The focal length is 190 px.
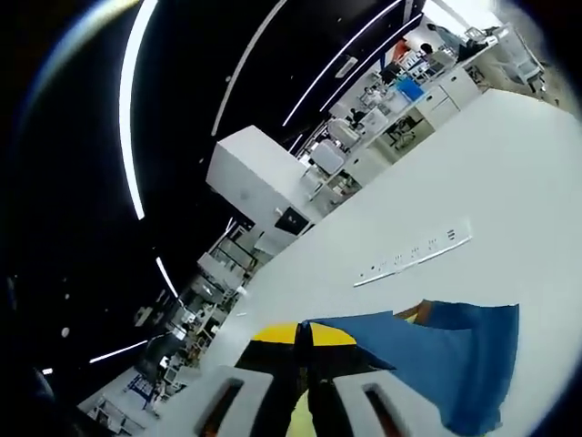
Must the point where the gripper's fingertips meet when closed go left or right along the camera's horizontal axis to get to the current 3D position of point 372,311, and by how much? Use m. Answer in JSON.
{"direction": "right", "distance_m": 0.123}

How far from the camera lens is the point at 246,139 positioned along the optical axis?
9.324 ft

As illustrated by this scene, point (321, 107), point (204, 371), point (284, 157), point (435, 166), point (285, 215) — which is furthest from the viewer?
point (321, 107)

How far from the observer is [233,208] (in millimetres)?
3647

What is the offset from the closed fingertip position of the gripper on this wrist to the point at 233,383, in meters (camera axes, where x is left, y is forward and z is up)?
(0.034, -0.081, 0.005)

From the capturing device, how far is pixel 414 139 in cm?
291.4

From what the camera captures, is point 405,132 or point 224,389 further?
point 405,132

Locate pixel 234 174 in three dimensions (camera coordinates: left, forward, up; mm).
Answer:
(1069, 2838, 942)

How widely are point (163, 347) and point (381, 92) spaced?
387.47 inches

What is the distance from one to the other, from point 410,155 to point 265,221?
2.80 meters

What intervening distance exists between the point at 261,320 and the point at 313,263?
1.155ft

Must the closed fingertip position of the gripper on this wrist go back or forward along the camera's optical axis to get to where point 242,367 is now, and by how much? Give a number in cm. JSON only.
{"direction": "back", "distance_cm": 7.0}

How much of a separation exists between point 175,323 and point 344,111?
8.47 metres

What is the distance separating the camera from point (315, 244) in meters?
0.96

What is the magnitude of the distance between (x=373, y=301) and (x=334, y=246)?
395mm

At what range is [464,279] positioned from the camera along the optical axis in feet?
0.65

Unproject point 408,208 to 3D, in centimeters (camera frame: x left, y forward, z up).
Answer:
(-28.6, 45.4, 6.8)

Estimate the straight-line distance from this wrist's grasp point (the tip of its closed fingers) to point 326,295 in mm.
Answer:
411

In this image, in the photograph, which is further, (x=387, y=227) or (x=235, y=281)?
(x=235, y=281)

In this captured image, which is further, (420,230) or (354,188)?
(354,188)

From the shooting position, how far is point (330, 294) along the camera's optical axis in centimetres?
50.0

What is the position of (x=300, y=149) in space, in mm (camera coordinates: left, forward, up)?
(21, 5418, 2518)

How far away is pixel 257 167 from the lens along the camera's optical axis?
2.72m

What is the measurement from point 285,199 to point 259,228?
0.93 metres

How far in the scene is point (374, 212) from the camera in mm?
629

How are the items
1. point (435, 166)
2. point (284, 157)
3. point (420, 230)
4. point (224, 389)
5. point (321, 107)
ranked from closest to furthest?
point (224, 389), point (420, 230), point (435, 166), point (284, 157), point (321, 107)

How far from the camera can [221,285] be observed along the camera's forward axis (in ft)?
18.02
